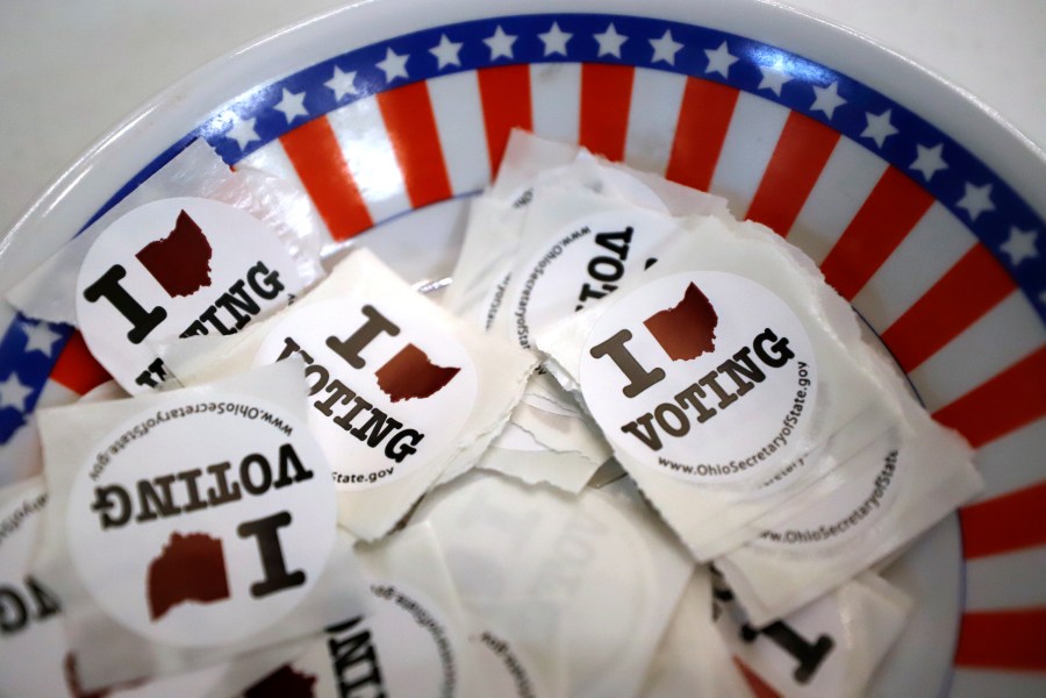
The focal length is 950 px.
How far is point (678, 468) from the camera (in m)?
0.178
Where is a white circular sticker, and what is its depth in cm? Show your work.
Position in the image: (202, 519)
Endpoints: (77, 570), (328, 470)
Size in the image = √((328 − 77)² + (570 − 470)²) = 270 px
Physical size ≈ 4.9 cm
Distance from the camera = focal length × physical size ÷ size in the image = 950 × 4.9 ÷ 270 = 17.2 cm
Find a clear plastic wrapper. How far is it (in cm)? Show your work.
Position in the image: (380, 385)
Endpoints: (178, 343), (495, 434)
Size in the image = √((495 − 178)² + (434 − 343)²) = 330 px
Physical size ≈ 6.5 cm
Distance from the camera = focal length × physical size ÷ size in the image = 950 × 6.5 ÷ 330 = 18.7 cm
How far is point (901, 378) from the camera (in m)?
0.187
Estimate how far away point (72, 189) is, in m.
0.172
